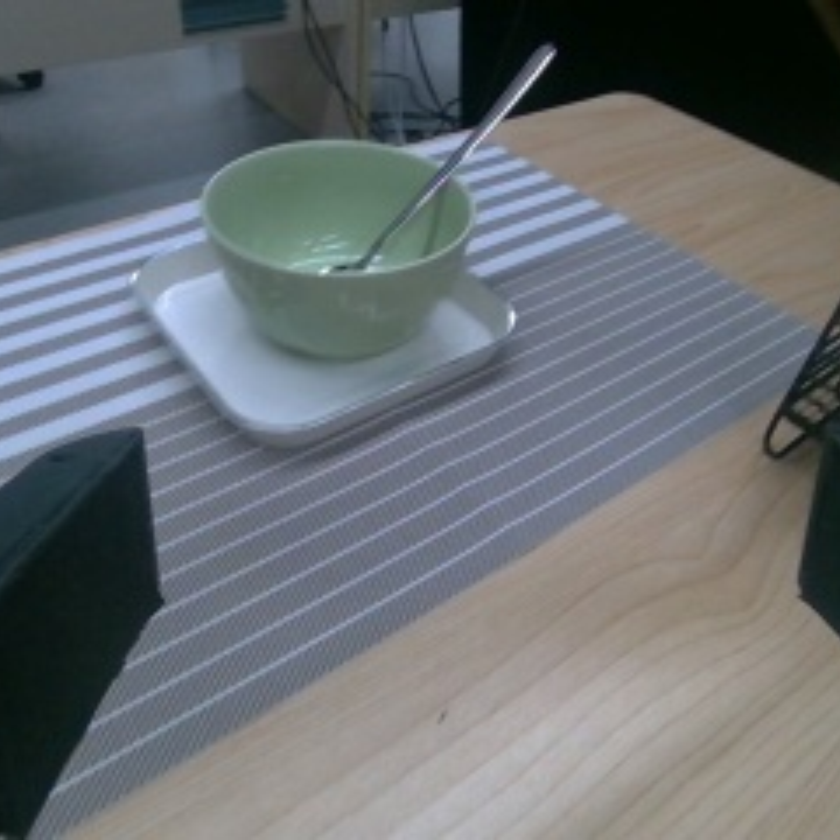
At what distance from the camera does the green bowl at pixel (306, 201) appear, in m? 0.380 metres
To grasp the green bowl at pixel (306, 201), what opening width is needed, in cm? 10.1 centimetres
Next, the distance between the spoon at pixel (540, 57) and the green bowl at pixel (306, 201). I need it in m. 0.130 metres
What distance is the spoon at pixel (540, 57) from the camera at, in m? 0.354 metres
